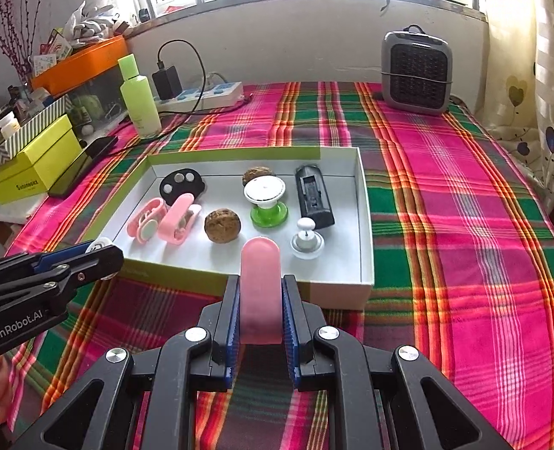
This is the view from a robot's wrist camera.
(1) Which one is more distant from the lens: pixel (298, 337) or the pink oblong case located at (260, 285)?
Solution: The pink oblong case located at (260, 285)
